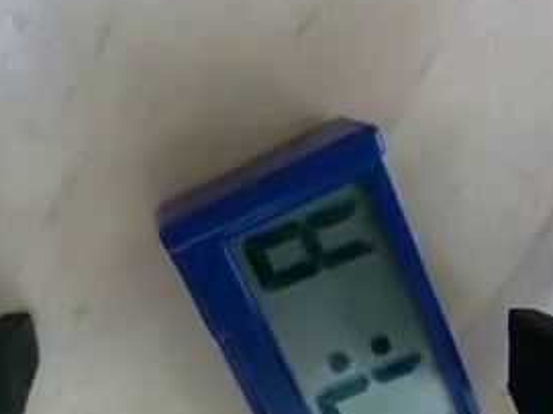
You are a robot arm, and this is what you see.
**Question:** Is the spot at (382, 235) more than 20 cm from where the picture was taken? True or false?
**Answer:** False.

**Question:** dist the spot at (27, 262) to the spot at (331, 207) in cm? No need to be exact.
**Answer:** 5 cm.

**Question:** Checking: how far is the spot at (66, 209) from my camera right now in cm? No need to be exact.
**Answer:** 11 cm.

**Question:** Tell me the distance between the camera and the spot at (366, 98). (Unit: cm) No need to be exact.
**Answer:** 12 cm.

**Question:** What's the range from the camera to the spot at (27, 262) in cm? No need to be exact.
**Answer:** 11 cm.

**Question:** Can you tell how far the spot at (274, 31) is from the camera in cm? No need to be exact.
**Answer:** 11 cm.

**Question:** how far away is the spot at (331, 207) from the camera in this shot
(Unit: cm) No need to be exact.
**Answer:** 10 cm.

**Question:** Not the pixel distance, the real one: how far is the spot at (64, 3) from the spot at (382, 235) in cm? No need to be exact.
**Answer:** 6 cm.

